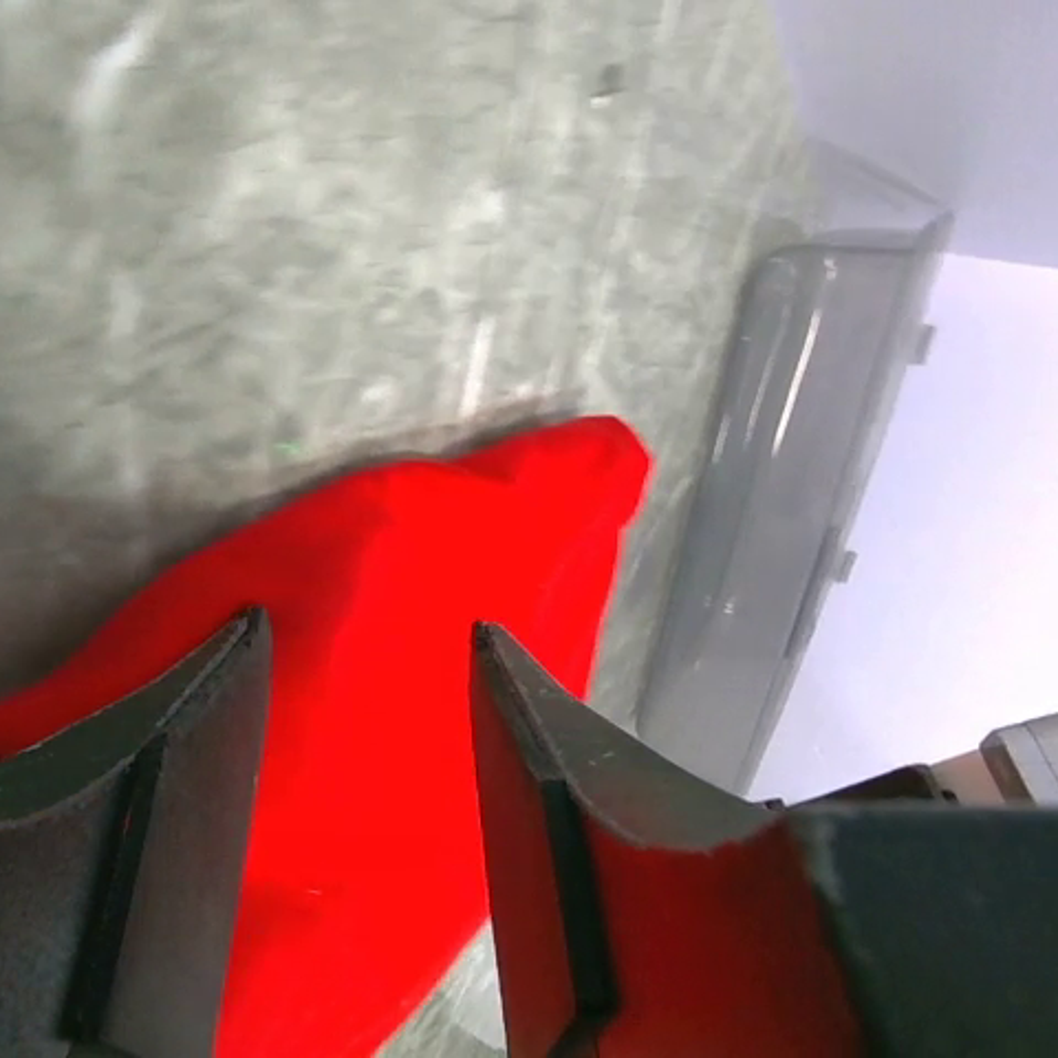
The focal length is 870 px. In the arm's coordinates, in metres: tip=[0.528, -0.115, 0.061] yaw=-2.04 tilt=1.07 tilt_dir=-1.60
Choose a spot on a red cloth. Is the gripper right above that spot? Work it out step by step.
Red cloth: pixel (373, 574)
Where the gripper would land: (221, 581)
Offset right in the picture: about 0.035 m
Offset up in the picture: about -0.013 m
Picture right, in the arm's axes = (cos(yaw), sin(yaw)) = (cos(-2.04), sin(-2.04)) = (-0.452, -0.892)
Picture up, in the arm's axes = (-sin(yaw), cos(yaw)) = (0.892, -0.452)
Move = offset right * picture right + offset up * picture up = 0.035 * (-0.452, -0.892) + (-0.013) * (0.892, -0.452) = (-0.027, -0.025) m
New position = tip + move = (0.528, -0.115) + (-0.027, -0.025) = (0.501, -0.140) m
Length of the move = sqrt((-0.027)^2 + (-0.025)^2) = 0.037 m
Lined up (within 0.02 m)? 0.037 >= 0.02, so no
